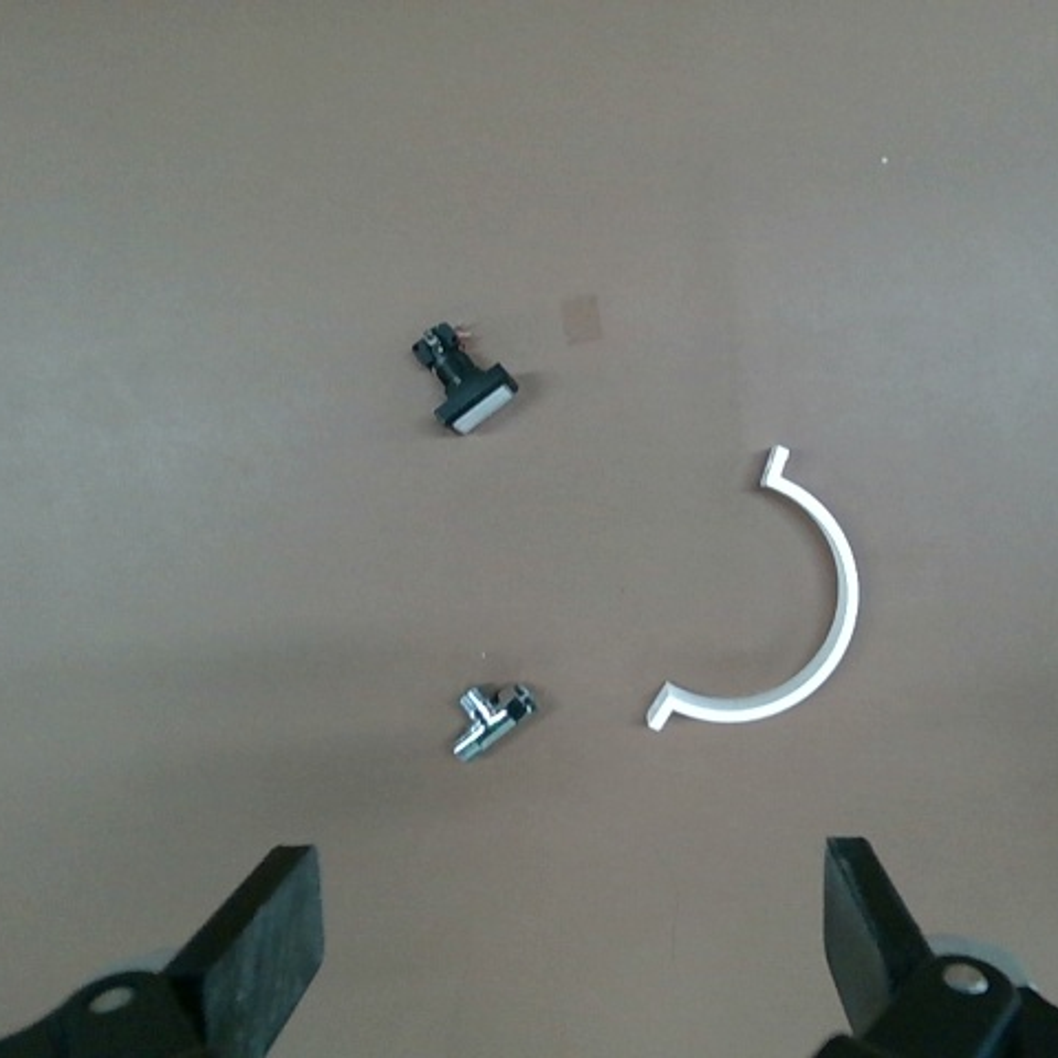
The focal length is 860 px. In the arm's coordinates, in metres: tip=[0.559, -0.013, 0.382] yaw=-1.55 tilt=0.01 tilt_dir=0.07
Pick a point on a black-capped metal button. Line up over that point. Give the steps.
Black-capped metal button: at (470, 386)
Spot straight below the gripper: (616, 588)
Offset right in the image ≈ -0.084 m
Offset up in the image ≈ 0.128 m
Image right, in the arm's axes = (cos(yaw), sin(yaw)) = (cos(-1.55), sin(-1.55)) = (0.021, -1.000)
Image up, in the arm's axes = (-sin(yaw), cos(yaw)) = (1.000, 0.021)
Move = offset right * image right + offset up * image up = -0.084 * (0.021, -1.000) + 0.128 * (1.000, 0.021) = (0.126, 0.087) m
Goal = tip + move = (0.559, -0.013) + (0.126, 0.087) = (0.685, 0.074) m
Distance to move = sqrt(0.126^2 + 0.087^2) = 0.153 m
Lined up already (within 0.02 m)? 0.153 >= 0.02, so no
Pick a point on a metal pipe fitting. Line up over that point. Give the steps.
Metal pipe fitting: at (490, 719)
Spot straight below the gripper: (616, 588)
Offset right in the image ≈ -0.081 m
Offset up in the image ≈ -0.079 m
Image right, in the arm's axes = (cos(yaw), sin(yaw)) = (cos(-1.55), sin(-1.55)) = (0.021, -1.000)
Image up, in the arm's axes = (-sin(yaw), cos(yaw)) = (1.000, 0.021)
Move = offset right * image right + offset up * image up = -0.081 * (0.021, -1.000) + (-0.079) * (1.000, 0.021) = (-0.081, 0.079) m
Goal = tip + move = (0.559, -0.013) + (-0.081, 0.079) = (0.478, 0.066) m
Distance to move = sqrt((-0.081)^2 + 0.079^2) = 0.113 m
Lined up already (within 0.02 m)? 0.113 >= 0.02, so no
